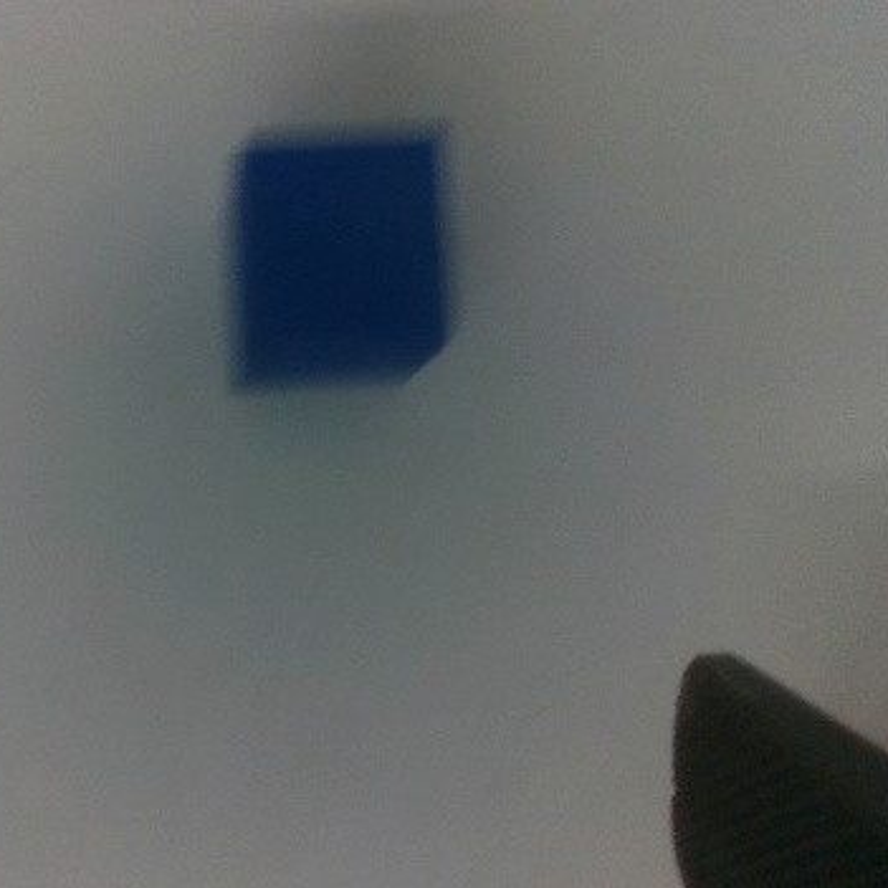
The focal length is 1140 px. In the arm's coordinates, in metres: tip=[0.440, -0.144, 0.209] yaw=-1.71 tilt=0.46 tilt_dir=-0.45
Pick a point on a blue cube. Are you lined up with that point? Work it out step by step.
Blue cube: at (342, 249)
Going straight down, the gripper lands at: (205, 623)
Offset right in the picture ≈ 0.031 m
Offset up in the picture ≈ 0.089 m
Picture right, in the arm's axes = (cos(yaw), sin(yaw)) = (cos(-1.71), sin(-1.71)) = (-0.139, -0.990)
Picture up, in the arm's axes = (-sin(yaw), cos(yaw)) = (0.990, -0.139)
Move = offset right × picture right + offset up × picture up = 0.031 × (-0.139, -0.990) + 0.089 × (0.990, -0.139) = (0.084, -0.043) m
New position = tip + move = (0.440, -0.144) + (0.084, -0.043) = (0.524, -0.187) m
Distance to move = √(0.084² + (-0.043)²) = 0.094 m
Lined up (within 0.02 m)? 0.094 ≥ 0.02, so no
